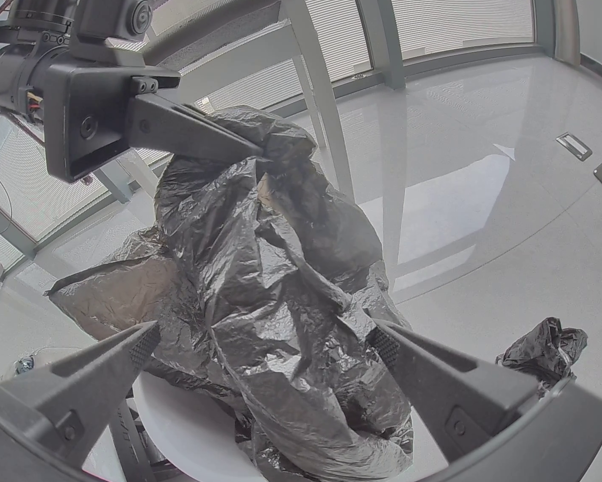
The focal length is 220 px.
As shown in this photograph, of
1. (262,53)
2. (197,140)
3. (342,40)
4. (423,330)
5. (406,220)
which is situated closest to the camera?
(197,140)

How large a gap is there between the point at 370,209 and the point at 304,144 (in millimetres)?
428

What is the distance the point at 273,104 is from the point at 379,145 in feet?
1.832

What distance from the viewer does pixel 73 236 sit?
909 millimetres

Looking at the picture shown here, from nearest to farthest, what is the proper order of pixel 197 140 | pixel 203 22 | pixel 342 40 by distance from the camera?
pixel 197 140, pixel 203 22, pixel 342 40

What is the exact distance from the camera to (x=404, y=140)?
61.5 centimetres

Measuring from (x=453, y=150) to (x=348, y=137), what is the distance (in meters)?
0.339

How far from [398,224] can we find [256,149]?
0.426m

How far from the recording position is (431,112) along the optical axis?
0.662 m

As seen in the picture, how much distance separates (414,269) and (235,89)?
0.965 m

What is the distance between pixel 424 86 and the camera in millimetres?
787

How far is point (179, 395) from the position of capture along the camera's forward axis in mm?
179

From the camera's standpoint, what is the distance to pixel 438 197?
468 millimetres

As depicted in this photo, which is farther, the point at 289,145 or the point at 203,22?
the point at 203,22

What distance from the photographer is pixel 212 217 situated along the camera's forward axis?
0.314 ft

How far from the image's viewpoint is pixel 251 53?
0.653ft

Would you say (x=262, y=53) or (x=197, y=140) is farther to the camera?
(x=262, y=53)

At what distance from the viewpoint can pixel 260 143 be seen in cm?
10.8

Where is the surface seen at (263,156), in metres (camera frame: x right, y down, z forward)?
(-0.019, -0.045, 0.109)

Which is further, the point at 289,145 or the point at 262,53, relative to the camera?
the point at 262,53

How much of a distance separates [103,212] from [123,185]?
10.08 inches

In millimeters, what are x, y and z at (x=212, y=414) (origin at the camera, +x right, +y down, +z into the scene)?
(-87, 195, 197)

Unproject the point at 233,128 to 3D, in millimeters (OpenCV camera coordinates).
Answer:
(-35, -60, 104)
